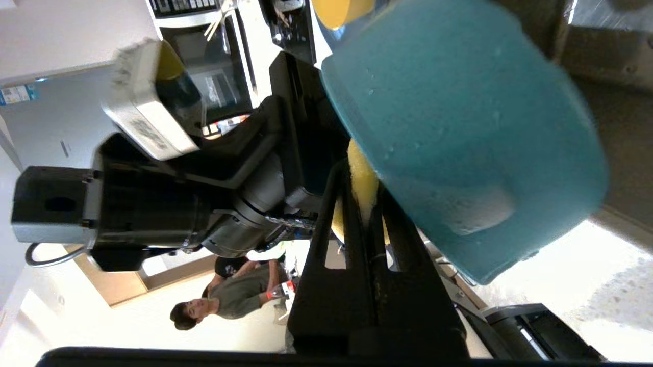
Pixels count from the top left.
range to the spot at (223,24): 1.055 meters
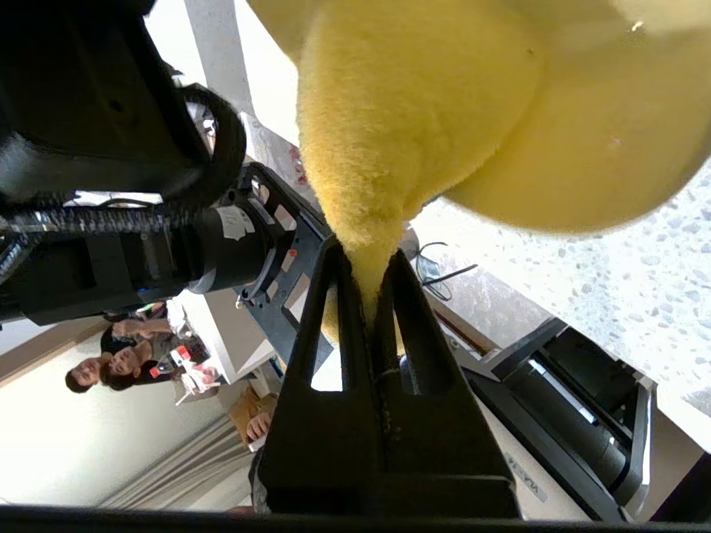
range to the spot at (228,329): 1.518 meters
